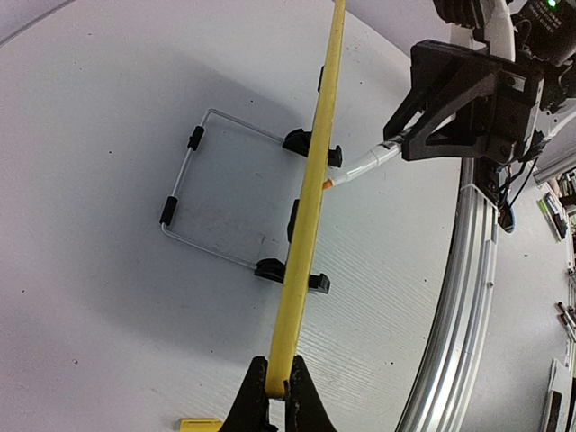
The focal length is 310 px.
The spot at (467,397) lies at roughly 31.4 cm from the camera.
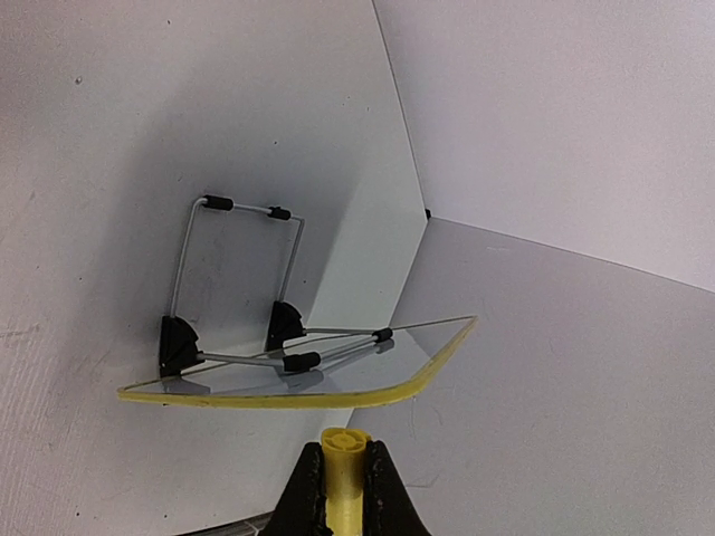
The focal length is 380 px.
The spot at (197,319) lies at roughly 31.4 cm from the camera.
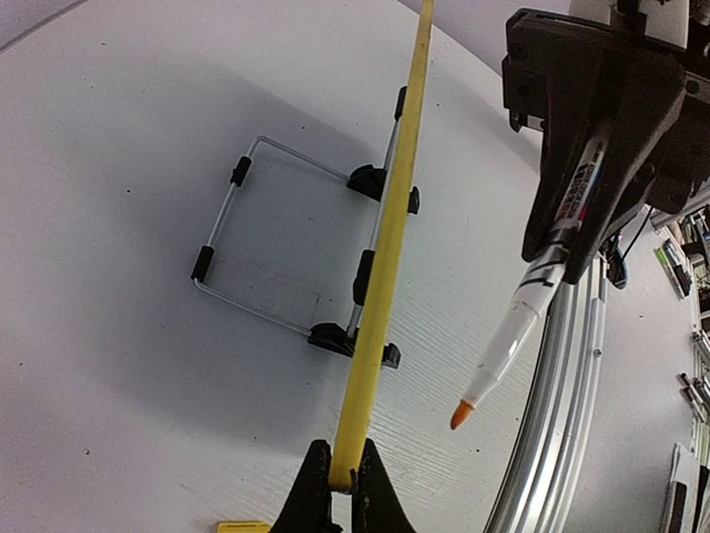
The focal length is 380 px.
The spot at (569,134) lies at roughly 11.3 cm from the camera.
